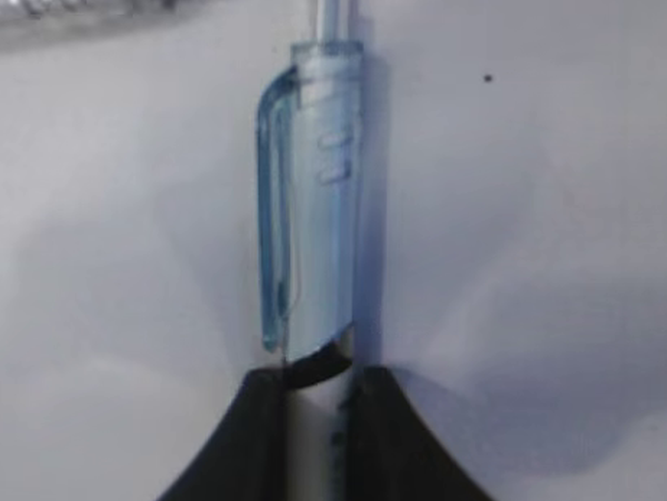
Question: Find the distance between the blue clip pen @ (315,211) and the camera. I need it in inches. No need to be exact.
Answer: ~4 in

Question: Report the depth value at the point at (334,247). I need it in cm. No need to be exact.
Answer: ~11 cm

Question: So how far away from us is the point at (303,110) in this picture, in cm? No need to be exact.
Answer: ~10 cm

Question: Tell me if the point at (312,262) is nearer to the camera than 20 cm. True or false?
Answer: true

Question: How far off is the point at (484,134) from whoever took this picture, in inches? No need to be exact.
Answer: ~4 in

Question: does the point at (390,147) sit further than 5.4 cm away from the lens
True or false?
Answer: true

